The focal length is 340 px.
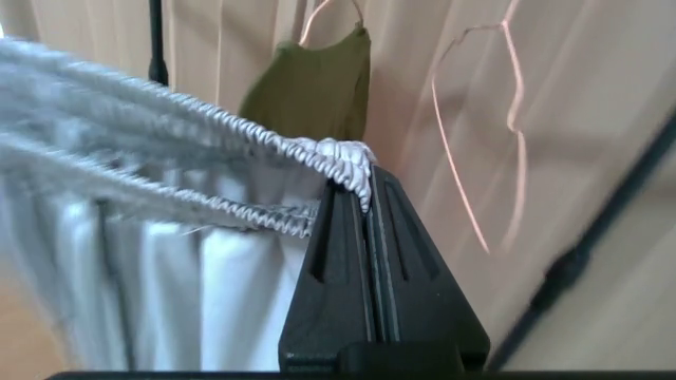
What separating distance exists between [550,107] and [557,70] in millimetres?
57

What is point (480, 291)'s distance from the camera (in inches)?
30.96

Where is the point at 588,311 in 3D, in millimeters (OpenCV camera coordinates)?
(536, 258, 722)

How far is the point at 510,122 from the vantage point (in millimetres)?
581

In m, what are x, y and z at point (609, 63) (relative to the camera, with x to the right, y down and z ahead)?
(0.399, -0.183, 0.497)

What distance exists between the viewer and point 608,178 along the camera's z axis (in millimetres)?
576

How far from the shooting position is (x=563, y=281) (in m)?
0.409

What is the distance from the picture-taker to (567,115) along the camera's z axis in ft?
1.797

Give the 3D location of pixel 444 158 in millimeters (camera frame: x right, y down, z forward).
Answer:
(207, -59, 657)

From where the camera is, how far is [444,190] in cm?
68.9

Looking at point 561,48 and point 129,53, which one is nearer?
point 561,48

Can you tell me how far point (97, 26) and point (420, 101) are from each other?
0.737 meters

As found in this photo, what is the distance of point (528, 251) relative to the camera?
69.5 centimetres

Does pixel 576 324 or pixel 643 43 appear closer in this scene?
pixel 643 43

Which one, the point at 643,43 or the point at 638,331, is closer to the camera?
the point at 643,43

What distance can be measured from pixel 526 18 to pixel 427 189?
33.3 cm

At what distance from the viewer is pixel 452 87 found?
1.931 feet

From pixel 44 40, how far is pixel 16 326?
2.510 ft

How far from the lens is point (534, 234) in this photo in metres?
0.671

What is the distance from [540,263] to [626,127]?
0.991 ft

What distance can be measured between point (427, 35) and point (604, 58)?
0.845ft
